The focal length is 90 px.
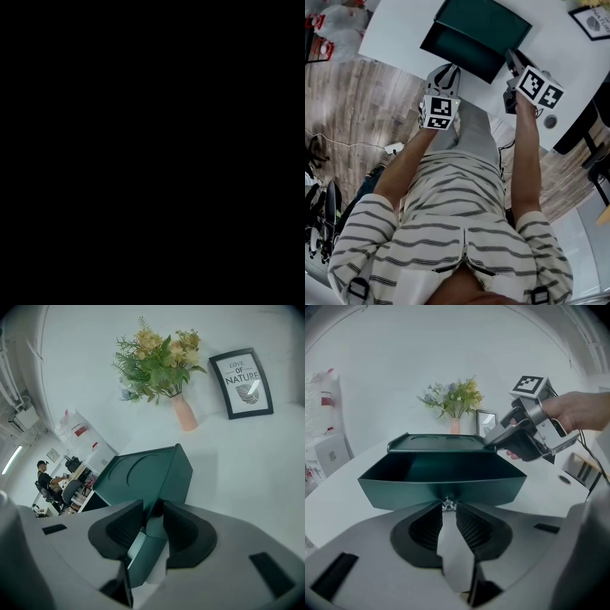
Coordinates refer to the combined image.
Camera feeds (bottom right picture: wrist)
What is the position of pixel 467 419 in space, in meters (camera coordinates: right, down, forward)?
(0.066, -0.244, 0.547)

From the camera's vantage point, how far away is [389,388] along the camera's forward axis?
36.2cm

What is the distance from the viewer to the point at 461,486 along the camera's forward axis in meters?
0.118

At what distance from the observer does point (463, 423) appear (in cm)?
55.4

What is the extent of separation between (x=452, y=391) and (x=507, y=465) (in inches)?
13.77

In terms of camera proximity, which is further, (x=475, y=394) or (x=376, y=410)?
(x=376, y=410)

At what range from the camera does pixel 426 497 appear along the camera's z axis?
4.50 inches

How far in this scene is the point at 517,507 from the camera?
0.153 m

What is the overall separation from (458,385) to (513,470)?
36.9cm

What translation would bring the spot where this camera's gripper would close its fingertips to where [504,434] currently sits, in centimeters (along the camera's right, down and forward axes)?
(10.0, -9.8, 6.0)

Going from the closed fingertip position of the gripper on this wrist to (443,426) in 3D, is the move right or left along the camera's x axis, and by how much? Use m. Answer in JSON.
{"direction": "left", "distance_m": 0.079}

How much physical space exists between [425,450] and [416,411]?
0.433 metres

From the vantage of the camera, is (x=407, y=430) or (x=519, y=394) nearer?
(x=519, y=394)

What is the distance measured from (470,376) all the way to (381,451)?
2.078 feet

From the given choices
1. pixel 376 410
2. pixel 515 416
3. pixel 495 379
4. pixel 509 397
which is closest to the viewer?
pixel 515 416

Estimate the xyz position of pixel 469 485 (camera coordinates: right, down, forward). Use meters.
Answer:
(0.016, 0.038, 0.120)

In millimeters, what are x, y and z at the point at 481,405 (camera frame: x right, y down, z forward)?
(160, -332, 526)

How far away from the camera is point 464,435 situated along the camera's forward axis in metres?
0.304

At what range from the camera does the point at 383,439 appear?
48.0cm

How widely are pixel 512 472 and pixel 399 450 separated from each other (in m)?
0.226

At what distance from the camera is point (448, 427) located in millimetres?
543

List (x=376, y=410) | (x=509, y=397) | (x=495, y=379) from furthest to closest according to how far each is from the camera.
1. (x=509, y=397)
2. (x=495, y=379)
3. (x=376, y=410)

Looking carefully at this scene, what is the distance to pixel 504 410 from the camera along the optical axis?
0.563 meters

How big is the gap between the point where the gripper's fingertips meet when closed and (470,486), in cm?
2.9

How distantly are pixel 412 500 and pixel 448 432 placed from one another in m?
0.494

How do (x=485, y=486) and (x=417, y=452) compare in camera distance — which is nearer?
(x=485, y=486)
